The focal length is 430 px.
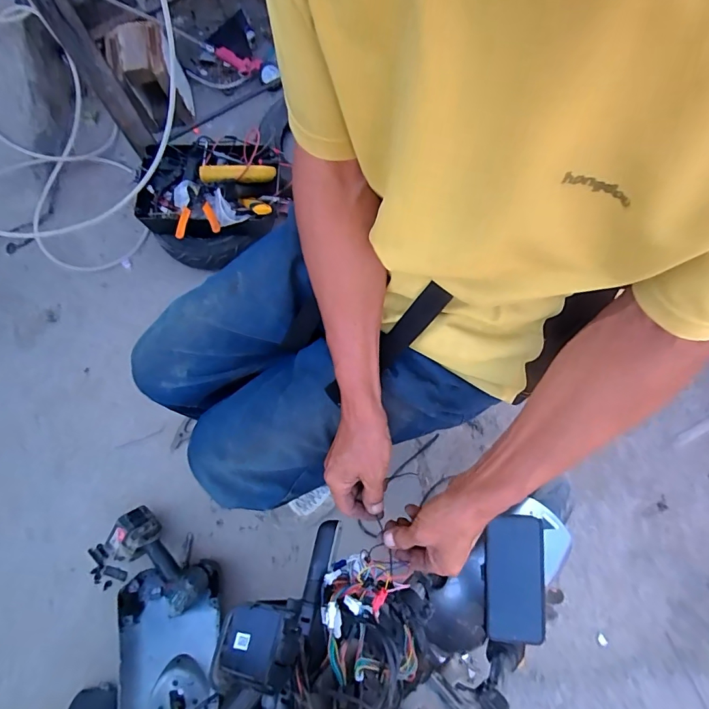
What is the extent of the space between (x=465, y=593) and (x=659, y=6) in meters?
0.731

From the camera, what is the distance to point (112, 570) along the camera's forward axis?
96.0 cm

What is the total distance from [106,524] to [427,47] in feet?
3.575

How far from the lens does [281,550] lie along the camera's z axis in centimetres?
97.0

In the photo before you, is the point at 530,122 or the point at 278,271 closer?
the point at 530,122

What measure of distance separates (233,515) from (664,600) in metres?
0.973

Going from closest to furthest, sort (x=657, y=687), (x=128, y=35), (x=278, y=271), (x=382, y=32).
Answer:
(x=382, y=32) → (x=278, y=271) → (x=657, y=687) → (x=128, y=35)

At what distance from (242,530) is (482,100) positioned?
3.231 feet

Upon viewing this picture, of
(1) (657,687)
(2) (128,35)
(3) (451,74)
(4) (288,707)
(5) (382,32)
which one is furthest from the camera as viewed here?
(2) (128,35)

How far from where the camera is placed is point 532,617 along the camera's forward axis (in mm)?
588

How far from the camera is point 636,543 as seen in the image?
950 millimetres

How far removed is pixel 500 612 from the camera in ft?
1.951

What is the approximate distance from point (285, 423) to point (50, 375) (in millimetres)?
854

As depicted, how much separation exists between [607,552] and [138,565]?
103.9 centimetres

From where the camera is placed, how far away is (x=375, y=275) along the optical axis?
17.59 inches

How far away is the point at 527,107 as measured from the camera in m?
0.219

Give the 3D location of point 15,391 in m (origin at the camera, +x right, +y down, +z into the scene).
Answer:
(-0.817, 0.089, 1.041)

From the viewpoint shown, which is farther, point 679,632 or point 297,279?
point 679,632

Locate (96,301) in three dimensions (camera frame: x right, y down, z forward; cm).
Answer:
(-67.5, -13.8, 113.1)

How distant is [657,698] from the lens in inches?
35.00

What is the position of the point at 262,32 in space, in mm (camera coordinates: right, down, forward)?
(-274, -953, 1278)

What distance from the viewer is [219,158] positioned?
1.045 meters

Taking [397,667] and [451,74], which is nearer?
[451,74]
